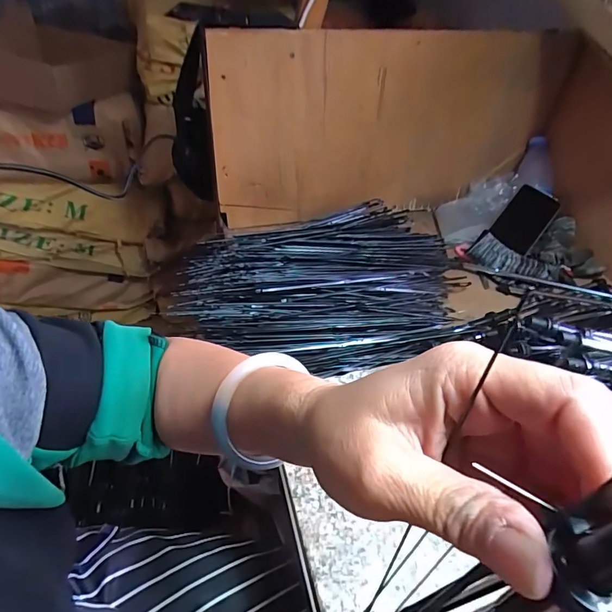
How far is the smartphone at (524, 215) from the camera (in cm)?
69.7
